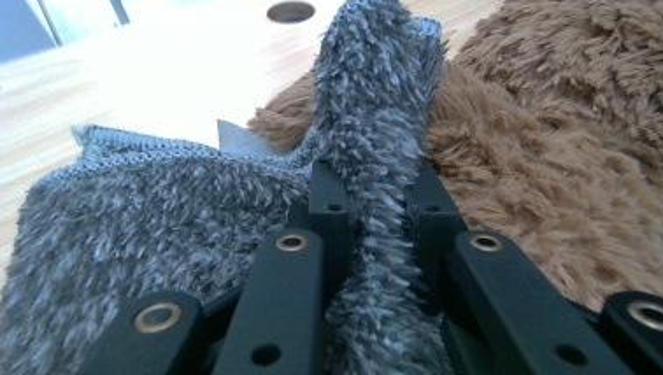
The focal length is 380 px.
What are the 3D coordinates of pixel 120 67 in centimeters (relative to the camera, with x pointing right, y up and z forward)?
(-18.5, 10.5, 34.0)

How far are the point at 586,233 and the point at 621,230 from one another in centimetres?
1.6

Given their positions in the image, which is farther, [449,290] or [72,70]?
[72,70]

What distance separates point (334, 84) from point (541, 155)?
0.096 metres

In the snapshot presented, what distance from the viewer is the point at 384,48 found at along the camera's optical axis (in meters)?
0.101

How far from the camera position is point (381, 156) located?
3.74 inches

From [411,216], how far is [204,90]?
0.269 meters

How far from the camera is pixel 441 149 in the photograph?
0.152 meters

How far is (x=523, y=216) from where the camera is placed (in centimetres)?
13.2

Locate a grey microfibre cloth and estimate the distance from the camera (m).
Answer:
[148, 219], 0.106 m

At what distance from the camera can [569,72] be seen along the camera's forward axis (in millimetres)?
165

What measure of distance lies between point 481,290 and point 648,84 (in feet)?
0.545

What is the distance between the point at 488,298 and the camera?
5.9 centimetres

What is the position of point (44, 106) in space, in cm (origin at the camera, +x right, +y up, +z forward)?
(-22.5, 6.4, 30.6)

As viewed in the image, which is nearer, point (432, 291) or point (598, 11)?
point (432, 291)

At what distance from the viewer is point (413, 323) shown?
80mm

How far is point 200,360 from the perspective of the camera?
0.061 m

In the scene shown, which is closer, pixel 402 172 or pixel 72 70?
pixel 402 172
